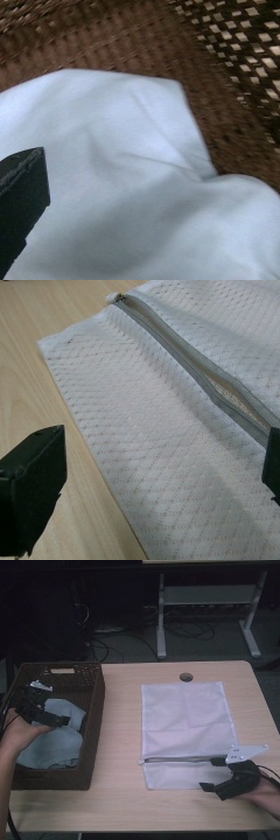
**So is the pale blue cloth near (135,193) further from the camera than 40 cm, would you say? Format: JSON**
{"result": false}

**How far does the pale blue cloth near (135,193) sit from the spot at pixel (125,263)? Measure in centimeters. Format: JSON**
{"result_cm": 4.8}

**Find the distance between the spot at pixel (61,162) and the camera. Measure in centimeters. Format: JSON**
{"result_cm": 19.6}

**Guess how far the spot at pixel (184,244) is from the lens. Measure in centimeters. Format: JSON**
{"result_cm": 17.1}

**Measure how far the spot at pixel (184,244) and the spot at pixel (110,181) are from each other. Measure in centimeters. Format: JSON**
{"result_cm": 6.9}

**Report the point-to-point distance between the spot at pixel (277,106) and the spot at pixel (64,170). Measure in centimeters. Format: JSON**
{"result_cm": 16.6}

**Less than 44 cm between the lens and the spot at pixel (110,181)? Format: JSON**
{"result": true}

